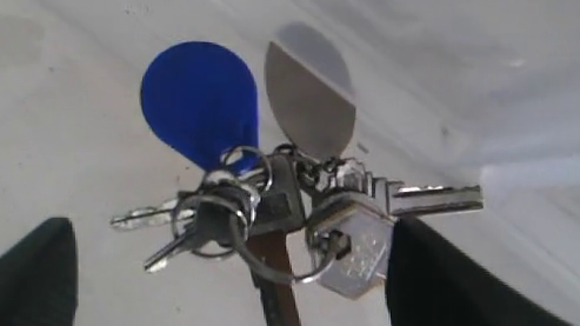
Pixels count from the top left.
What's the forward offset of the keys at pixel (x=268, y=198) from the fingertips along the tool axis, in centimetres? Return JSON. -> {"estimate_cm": 3.6}
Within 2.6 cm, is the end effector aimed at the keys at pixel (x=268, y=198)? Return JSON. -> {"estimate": true}
